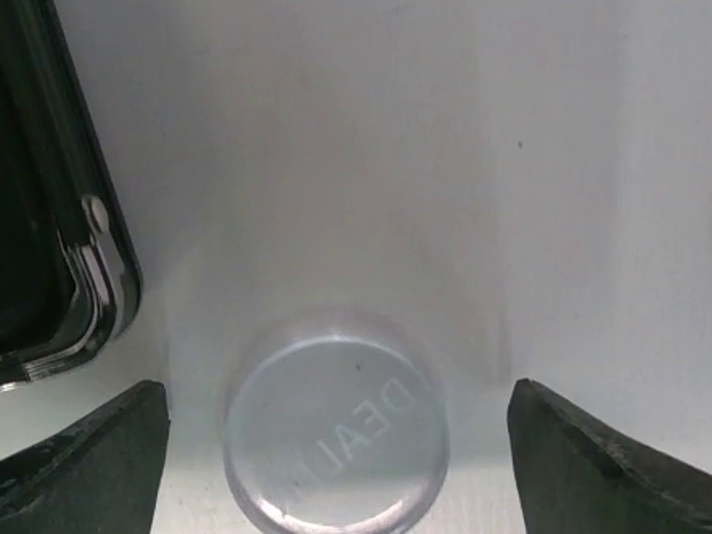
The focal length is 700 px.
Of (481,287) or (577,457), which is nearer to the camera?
(577,457)

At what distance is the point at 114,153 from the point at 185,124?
0.62 inches

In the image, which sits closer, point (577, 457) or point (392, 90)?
point (577, 457)

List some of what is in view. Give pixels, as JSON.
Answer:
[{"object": "clear round plastic disc", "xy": [336, 430]}]

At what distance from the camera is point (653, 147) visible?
151mm

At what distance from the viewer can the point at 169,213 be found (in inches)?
5.75

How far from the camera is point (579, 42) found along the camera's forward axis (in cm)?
14.8

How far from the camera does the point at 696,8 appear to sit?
0.488 feet

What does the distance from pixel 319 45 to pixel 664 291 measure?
92mm

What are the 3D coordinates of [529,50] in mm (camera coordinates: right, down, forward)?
(36, -45, 147)

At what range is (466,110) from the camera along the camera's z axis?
0.148 m

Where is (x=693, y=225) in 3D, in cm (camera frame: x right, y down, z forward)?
(7.4, -0.9, 15.4)

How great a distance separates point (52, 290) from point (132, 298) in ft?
0.047

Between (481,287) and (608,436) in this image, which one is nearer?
(608,436)

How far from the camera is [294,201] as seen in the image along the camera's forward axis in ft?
0.484

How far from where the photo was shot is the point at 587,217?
15.2 cm

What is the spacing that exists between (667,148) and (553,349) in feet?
0.163

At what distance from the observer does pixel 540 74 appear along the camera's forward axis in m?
0.148
